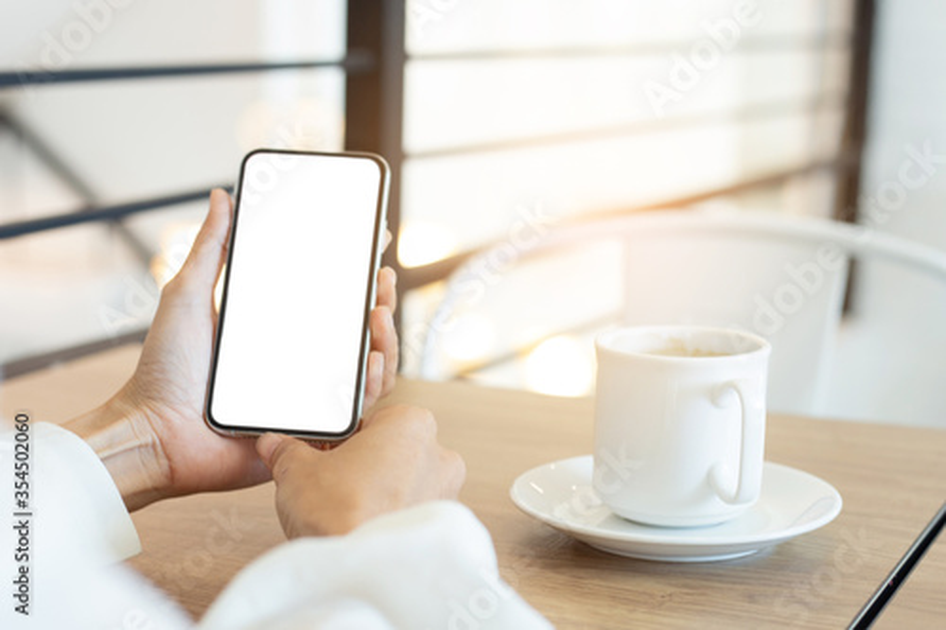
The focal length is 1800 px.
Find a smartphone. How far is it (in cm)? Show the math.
Location: (299, 294)
Edges: (277, 430), (322, 154)
Apparent size = √((322 − 277)² + (430 − 154)²) = 280 px
Actual size ≈ 13.9 cm
Distance = focal length × actual size ÷ apparent size = 1800 × 13.9 ÷ 280 = 89.4 cm
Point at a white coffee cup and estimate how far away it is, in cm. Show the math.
Location: (680, 422)
Edges: (672, 525), (687, 326)
Apparent size = √((687 − 672)² + (525 − 326)²) = 200 px
Actual size ≈ 8.9 cm
Distance = focal length × actual size ÷ apparent size = 1800 × 8.9 ÷ 200 = 80.1 cm
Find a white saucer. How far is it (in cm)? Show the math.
Location: (676, 543)
Edges: (517, 506), (831, 517)
Apparent size = √((831 − 517)² + (517 − 506)²) = 314 px
Actual size ≈ 14.5 cm
Distance = focal length × actual size ÷ apparent size = 1800 × 14.5 ÷ 314 = 83.1 cm
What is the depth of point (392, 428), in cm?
80.0
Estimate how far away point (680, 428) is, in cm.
80.1
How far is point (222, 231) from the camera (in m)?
0.908
